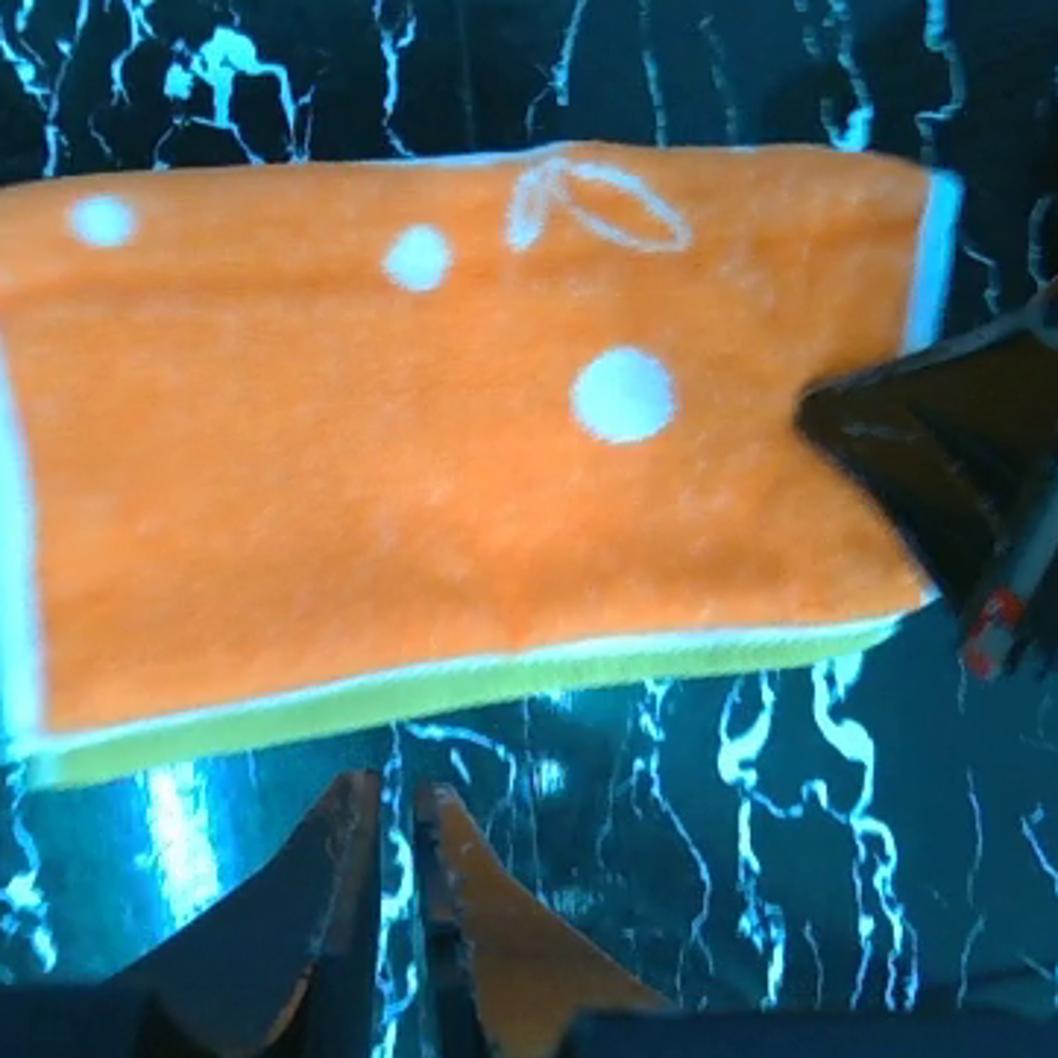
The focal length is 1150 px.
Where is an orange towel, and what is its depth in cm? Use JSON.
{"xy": [309, 452], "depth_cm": 27.0}
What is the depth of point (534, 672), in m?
0.31
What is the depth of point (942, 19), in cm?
34.7
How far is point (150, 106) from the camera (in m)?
0.26
